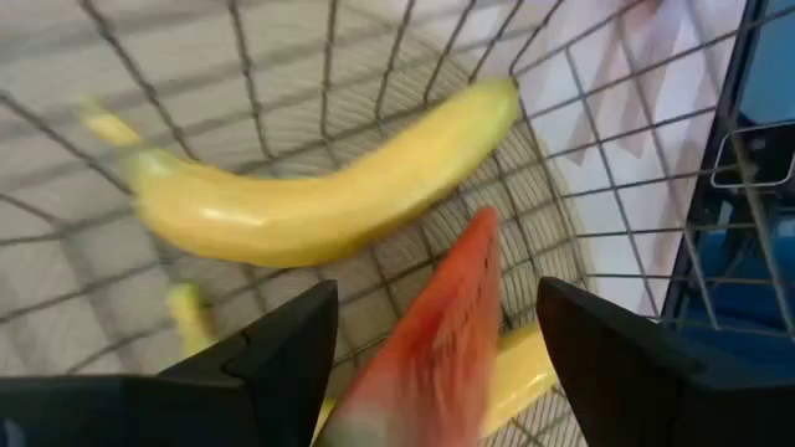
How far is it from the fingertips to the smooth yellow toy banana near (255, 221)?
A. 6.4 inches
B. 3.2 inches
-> B
